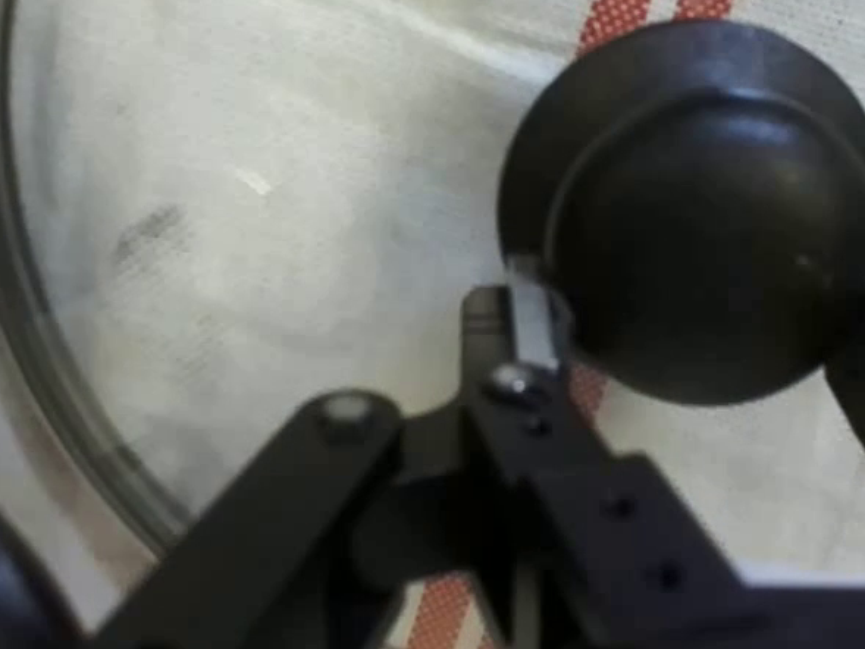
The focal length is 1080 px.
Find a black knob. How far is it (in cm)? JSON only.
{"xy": [692, 178], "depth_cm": 14.8}
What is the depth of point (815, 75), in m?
0.161
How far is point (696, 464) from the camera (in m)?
0.224
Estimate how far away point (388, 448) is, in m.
0.114
